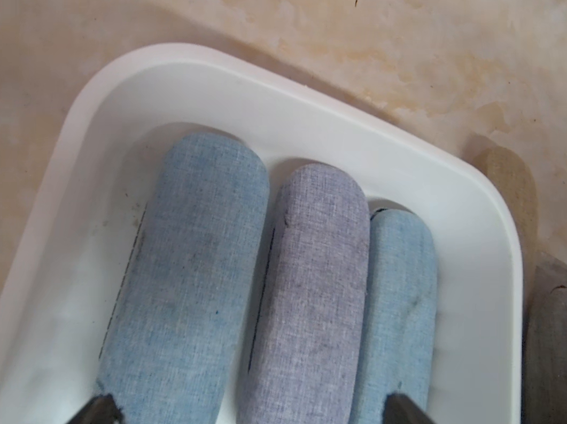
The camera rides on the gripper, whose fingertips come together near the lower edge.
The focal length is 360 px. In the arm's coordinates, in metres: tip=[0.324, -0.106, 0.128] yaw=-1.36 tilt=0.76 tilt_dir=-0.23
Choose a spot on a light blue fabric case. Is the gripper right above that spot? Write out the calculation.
Light blue fabric case: pixel (183, 300)
Spot straight below the gripper: (183, 361)
Gap right in the picture: about -0.001 m
Gap up in the picture: about 0.026 m
Picture right, in the arm's axes = (cos(yaw), sin(yaw)) = (cos(-1.36), sin(-1.36)) = (0.209, -0.978)
Picture up, in the arm's axes = (-sin(yaw), cos(yaw)) = (0.978, 0.209)
Move = gap right * picture right + gap up * picture up = -0.001 * (0.209, -0.978) + 0.026 * (0.978, 0.209) = (0.025, 0.006) m
New position = tip + move = (0.324, -0.106) + (0.025, 0.006) = (0.349, -0.100) m
Length of the move = sqrt(0.025^2 + 0.006^2) = 0.026 m
Lined up (within 0.02 m)? 0.026 >= 0.02, so no
